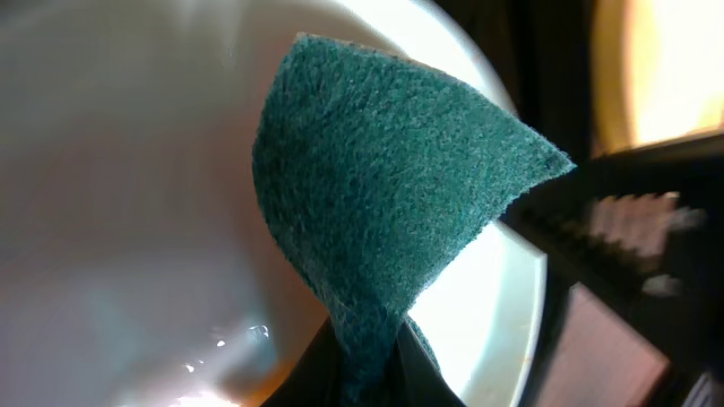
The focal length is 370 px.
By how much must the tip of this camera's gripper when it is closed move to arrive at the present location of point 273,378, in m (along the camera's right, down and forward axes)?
(-0.026, 0.017, 0.011)

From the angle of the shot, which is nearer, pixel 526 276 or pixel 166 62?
pixel 166 62

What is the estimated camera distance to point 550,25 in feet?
0.570

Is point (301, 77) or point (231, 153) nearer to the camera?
point (301, 77)

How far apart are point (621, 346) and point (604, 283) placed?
18.7 centimetres

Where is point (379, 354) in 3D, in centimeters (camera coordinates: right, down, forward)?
(0.3, 3.0, 7.3)

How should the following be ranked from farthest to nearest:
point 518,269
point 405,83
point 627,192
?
point 518,269 > point 627,192 > point 405,83

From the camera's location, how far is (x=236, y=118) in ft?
0.315

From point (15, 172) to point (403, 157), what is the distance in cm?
7.8

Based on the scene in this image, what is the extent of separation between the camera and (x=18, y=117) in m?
0.073

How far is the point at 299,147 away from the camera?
0.226 feet

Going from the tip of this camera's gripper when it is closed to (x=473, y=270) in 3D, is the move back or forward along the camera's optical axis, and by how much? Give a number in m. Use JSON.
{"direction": "forward", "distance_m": 0.053}

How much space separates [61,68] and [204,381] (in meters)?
0.081

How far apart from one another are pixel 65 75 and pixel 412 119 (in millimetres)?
73

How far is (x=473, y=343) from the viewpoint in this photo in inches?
5.94

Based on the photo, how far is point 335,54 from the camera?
0.068 meters

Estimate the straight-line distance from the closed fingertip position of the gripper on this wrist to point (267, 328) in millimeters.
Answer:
29

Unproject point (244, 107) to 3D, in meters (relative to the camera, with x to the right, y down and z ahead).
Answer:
(-0.032, -0.026, 0.097)

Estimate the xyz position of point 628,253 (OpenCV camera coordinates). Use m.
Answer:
(0.084, 0.016, 0.117)

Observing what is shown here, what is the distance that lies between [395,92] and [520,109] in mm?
120

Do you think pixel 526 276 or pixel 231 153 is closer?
pixel 231 153

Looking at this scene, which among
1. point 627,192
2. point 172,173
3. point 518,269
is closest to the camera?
point 172,173

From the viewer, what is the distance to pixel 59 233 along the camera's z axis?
78 mm

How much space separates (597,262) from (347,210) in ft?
0.315

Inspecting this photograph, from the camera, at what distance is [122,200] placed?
84 millimetres

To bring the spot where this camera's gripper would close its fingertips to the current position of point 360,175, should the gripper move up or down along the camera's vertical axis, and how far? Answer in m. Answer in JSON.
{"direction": "up", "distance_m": 0.039}

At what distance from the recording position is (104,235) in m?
0.082
